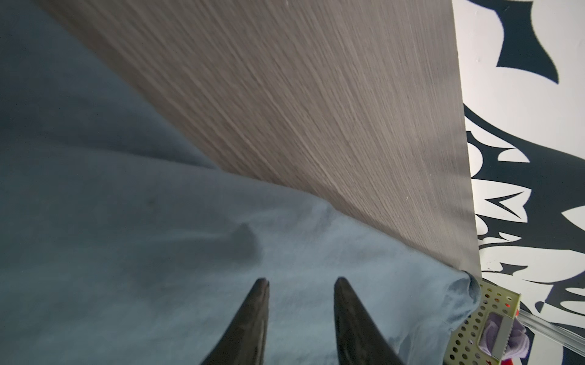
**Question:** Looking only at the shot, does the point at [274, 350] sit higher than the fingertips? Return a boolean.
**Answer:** false

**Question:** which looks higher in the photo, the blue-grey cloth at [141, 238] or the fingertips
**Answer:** the blue-grey cloth at [141, 238]

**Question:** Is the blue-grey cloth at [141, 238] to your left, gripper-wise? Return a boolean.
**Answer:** true

